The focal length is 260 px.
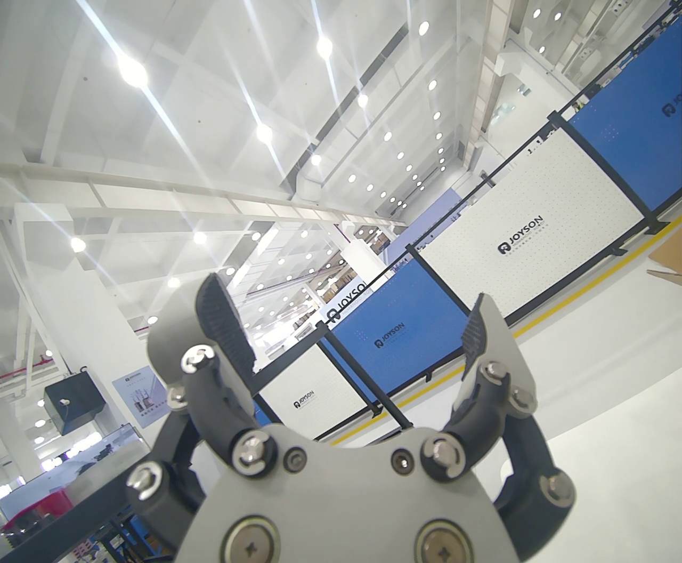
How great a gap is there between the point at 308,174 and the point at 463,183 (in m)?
8.393

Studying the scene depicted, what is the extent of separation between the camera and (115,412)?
11.652 feet

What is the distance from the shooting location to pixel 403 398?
2593 mm

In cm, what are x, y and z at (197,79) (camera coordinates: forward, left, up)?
(567.0, 352.8, 476.1)

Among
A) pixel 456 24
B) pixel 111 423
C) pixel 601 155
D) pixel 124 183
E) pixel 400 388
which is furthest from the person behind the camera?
pixel 456 24

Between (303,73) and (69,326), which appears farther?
(303,73)

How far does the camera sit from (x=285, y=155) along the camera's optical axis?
29.748ft

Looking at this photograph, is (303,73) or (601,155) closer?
(601,155)

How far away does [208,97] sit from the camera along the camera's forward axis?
613.0cm

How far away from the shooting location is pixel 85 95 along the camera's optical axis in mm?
4515

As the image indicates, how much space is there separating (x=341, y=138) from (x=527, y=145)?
9.360 m

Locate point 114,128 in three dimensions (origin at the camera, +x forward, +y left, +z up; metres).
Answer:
(5.283, 5.212, 3.410)

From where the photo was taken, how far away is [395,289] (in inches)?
101.37

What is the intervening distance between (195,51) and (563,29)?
12155 millimetres

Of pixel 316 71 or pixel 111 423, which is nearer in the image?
pixel 111 423

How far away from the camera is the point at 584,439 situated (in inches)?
15.58

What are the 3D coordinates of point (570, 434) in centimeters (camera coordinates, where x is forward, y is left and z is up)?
(42.1, -39.7, -27.3)

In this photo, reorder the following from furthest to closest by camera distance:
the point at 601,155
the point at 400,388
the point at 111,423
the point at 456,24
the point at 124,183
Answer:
1. the point at 456,24
2. the point at 124,183
3. the point at 111,423
4. the point at 400,388
5. the point at 601,155

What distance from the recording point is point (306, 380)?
3.082m

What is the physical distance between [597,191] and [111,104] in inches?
320.73

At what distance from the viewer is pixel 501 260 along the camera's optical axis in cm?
218.0

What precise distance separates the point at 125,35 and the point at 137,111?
57.90 inches

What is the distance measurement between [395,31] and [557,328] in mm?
10451
